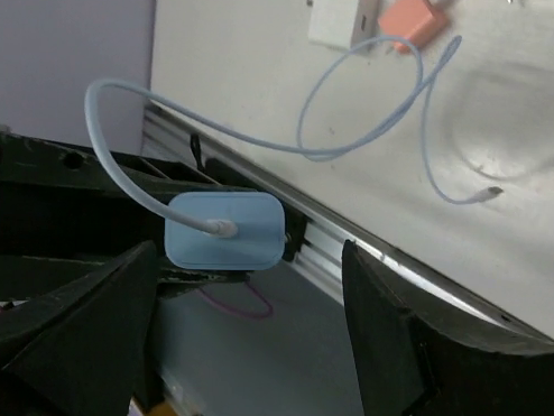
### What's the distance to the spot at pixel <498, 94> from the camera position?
36.1 centimeters

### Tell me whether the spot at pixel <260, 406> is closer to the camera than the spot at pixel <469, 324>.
Nope

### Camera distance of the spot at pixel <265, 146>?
55.9 centimeters

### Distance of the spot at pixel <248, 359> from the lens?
69.2 centimeters

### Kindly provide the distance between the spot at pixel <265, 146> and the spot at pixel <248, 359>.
34.2 centimeters

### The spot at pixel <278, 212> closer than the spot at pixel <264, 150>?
Yep

